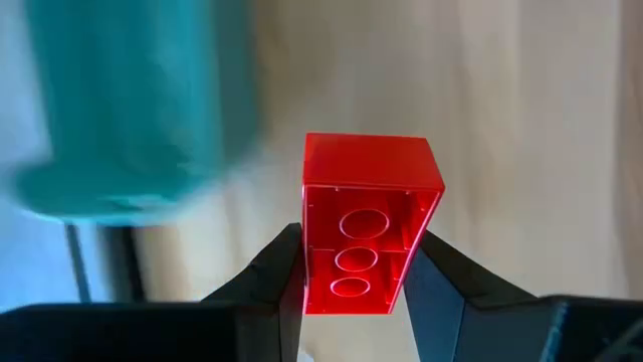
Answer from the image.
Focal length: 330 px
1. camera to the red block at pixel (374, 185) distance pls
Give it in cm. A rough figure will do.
It's 7 centimetres away.
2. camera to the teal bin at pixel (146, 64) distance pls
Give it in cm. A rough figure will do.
It's 23 centimetres away.
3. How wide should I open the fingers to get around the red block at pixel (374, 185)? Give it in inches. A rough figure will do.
About 1 inch, judging by the image.
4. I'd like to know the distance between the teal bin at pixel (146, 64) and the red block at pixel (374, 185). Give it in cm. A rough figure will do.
About 23 centimetres apart.
